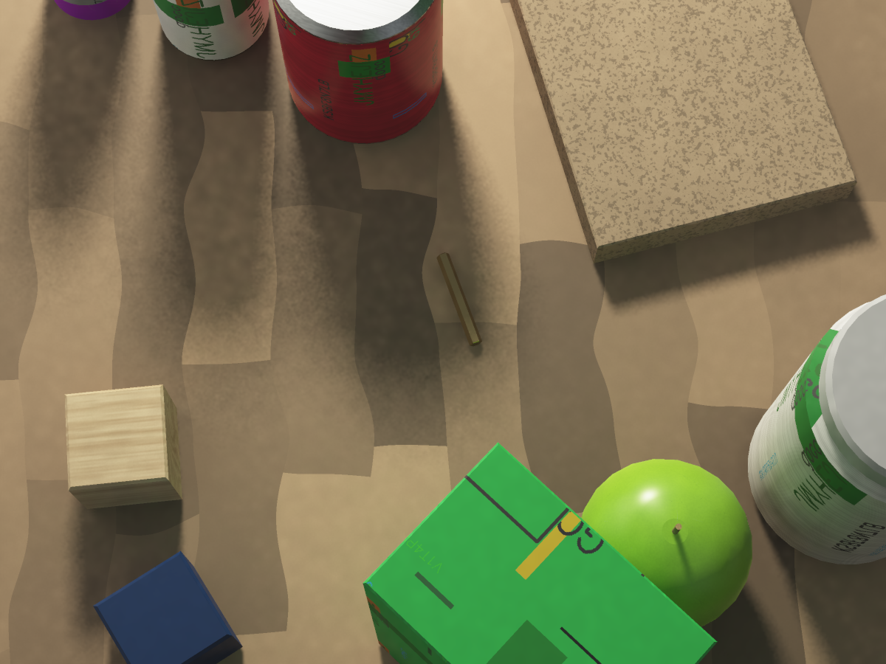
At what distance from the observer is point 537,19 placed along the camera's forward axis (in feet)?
2.57

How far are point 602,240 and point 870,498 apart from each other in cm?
19.3

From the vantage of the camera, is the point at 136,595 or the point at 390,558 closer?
the point at 390,558

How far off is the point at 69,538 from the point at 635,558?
0.25m

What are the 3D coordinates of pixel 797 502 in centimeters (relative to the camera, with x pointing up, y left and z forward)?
(-7.0, -14.4, 67.3)

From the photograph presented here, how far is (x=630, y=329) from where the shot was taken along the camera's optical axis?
0.76 metres

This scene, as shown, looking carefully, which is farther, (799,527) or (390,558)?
(799,527)

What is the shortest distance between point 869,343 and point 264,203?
0.30m

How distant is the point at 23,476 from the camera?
73.7 cm

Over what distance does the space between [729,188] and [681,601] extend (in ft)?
0.66

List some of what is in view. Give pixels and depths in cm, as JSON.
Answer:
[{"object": "cube", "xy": [122, 447], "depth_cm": 69.8}]

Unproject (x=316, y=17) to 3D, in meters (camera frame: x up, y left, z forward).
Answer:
(0.130, 0.052, 0.683)

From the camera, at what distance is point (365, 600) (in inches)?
28.39

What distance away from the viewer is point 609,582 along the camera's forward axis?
55.2 centimetres

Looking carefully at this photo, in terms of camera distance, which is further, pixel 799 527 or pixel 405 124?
pixel 405 124

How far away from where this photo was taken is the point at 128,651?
2.207 ft

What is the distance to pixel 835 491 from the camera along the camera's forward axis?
628 millimetres

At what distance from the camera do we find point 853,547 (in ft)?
2.25
